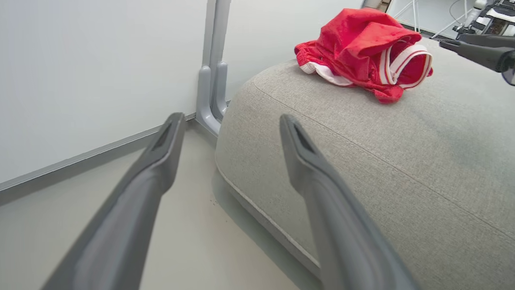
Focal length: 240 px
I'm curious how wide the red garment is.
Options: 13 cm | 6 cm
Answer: 13 cm
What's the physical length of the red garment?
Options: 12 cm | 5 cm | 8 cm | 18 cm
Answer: 18 cm
